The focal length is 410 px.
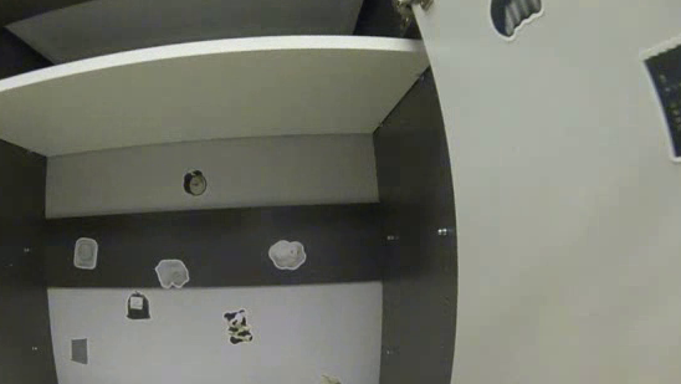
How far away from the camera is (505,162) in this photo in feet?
0.75

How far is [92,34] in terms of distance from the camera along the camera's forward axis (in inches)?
17.55

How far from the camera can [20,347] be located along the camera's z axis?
0.36 metres

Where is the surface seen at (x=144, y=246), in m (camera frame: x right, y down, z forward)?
(-0.271, 0.084, 0.499)

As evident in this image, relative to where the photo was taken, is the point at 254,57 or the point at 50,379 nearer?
the point at 254,57

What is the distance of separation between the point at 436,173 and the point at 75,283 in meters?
0.51

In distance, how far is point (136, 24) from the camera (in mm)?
455

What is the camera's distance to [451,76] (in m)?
0.28

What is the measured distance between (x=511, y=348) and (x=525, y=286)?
1.74 inches

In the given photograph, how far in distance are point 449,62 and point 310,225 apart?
1.109ft

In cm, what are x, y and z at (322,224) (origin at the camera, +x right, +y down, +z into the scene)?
(-2.5, 5.1, 54.9)

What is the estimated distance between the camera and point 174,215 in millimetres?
516

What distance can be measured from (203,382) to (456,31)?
556 millimetres

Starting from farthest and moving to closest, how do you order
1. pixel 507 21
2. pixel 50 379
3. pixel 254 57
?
pixel 50 379, pixel 254 57, pixel 507 21

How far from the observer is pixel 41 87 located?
29.2cm

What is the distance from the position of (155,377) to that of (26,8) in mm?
612

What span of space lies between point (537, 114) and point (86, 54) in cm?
60.5

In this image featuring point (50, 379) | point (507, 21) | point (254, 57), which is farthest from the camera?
point (50, 379)

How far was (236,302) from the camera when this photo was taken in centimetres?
50.7

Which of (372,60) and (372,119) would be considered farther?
(372,119)

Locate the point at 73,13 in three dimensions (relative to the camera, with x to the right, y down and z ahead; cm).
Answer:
(-31.2, -28.4, 38.0)

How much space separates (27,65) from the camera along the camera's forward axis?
0.42 m
